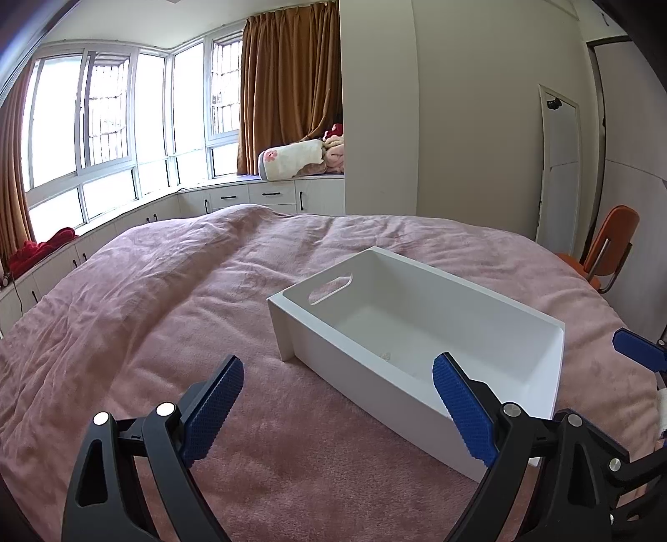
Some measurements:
Query: Would the pink bedspread near (x=146, y=317) be more than 60 cm from the camera in this shot? Answer yes or no.
Result: no
Query: Would the point at (x=183, y=279) be more than 20 cm from the camera in this shot? Answer yes or no.
Result: yes
Query: Would the point at (x=238, y=197) be more than 320 cm from the camera in this shot? Answer yes or no.
Result: no
Query: Would the point at (x=183, y=129) be more than 100 cm from the camera in this shot? Answer yes or no.
Result: yes
Query: Would the point at (x=393, y=332) be more than 80 cm from the camera in this shot? Answer yes or no.
Result: no
Query: Would the point at (x=480, y=191) be more than 60 cm from the camera in this shot? Answer yes or no.
Result: yes
Query: From where the camera sits, does the point at (x=440, y=463) lie nearer than the point at (x=224, y=325)? Answer yes or no.
Result: yes
Query: What is the Euclidean distance between the point at (x=238, y=197) and the pink bedspread near (x=146, y=317), in centimeters?
Result: 160.4
